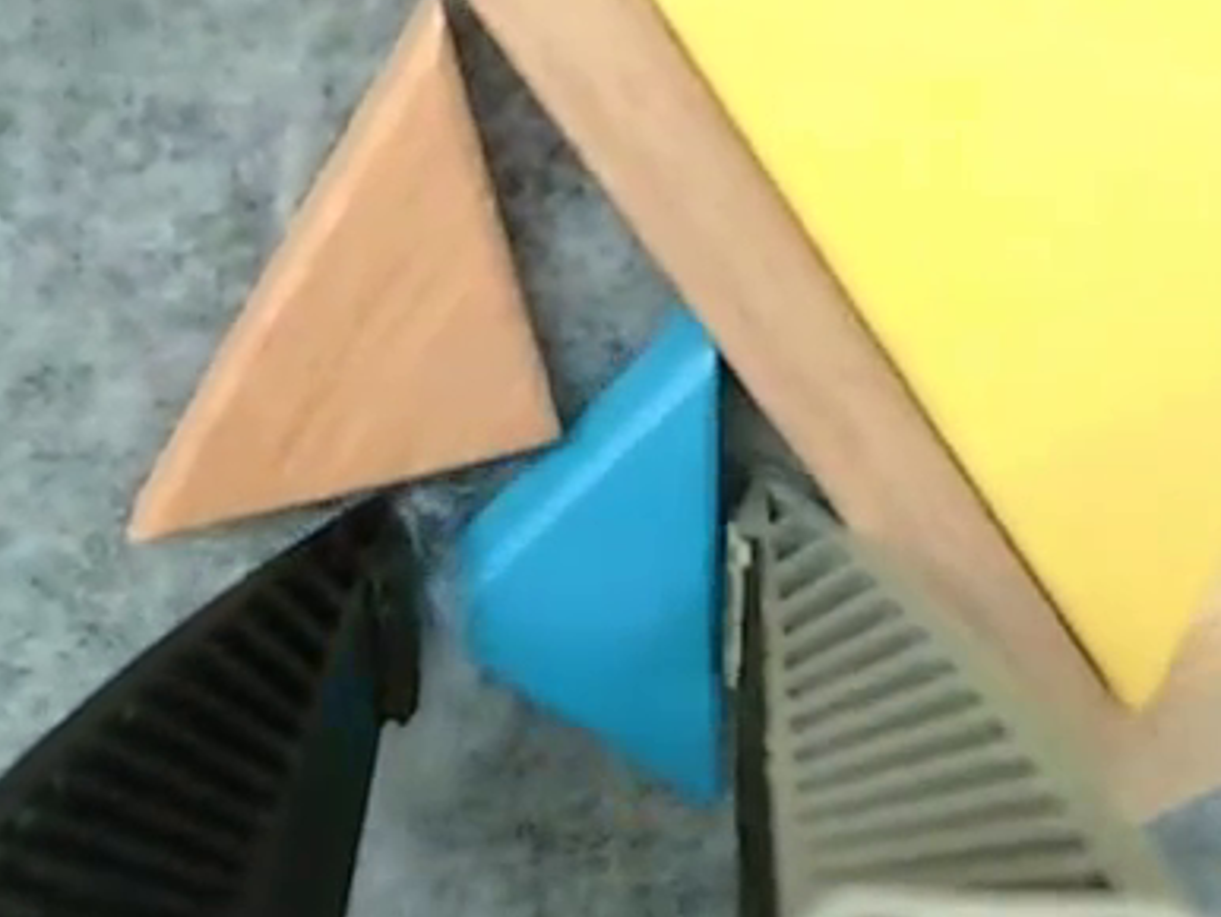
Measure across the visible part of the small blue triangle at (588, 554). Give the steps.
True size ~ 2.1 cm
Edges: (457, 554), (719, 554)
Apparent size = 719 - 457 = 262 px
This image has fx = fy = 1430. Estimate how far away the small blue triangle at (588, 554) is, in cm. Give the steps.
Depth = focal length * true size / apparent size = 1430 * 2.1 / 262 = 11.5 cm
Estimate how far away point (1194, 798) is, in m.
0.136
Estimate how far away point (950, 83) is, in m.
0.092
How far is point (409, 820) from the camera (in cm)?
13.6
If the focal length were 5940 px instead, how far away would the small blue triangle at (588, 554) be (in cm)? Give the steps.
Depth = focal length * true size / apparent size = 5940 * 2.1 / 262 = 47.6 cm
